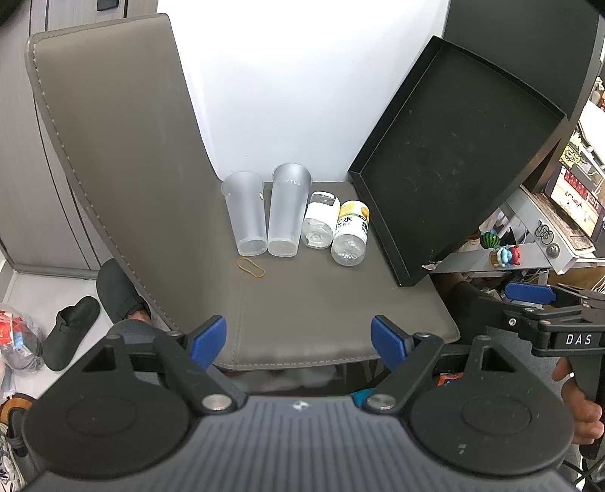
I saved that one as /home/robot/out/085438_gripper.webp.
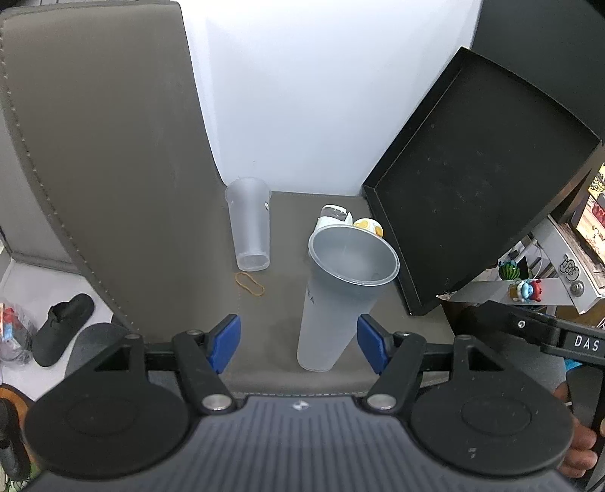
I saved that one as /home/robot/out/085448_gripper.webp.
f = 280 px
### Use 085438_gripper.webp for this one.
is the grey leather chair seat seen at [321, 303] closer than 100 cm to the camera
Yes

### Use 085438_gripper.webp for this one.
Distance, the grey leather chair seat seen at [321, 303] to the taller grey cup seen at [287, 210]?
They're about 17.5 cm apart.

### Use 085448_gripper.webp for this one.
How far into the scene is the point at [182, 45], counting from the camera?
I'd say 28.8 cm.

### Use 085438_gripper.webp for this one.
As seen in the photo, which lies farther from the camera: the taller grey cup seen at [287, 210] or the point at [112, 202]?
The taller grey cup seen at [287, 210] is the farther one.

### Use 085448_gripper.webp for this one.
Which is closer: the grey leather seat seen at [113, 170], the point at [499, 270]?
Pretty sure it's the grey leather seat seen at [113, 170].

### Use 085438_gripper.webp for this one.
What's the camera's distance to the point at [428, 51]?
41.3 cm or so.

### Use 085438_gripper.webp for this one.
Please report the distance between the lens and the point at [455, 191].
Its depth is about 41.7 cm.

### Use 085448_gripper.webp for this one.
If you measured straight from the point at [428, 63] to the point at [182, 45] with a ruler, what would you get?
It comes to 42.5 cm.

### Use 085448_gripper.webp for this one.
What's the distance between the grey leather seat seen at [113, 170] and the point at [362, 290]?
Best guess: 22.1 cm.

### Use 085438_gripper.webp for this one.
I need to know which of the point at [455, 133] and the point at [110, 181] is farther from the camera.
It's the point at [455, 133].

